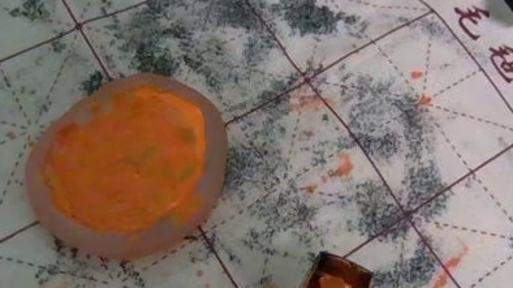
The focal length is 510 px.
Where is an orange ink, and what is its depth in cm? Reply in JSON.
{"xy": [124, 170], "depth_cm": 26.1}
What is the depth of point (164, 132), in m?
0.271
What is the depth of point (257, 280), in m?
0.259
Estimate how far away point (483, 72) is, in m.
0.321
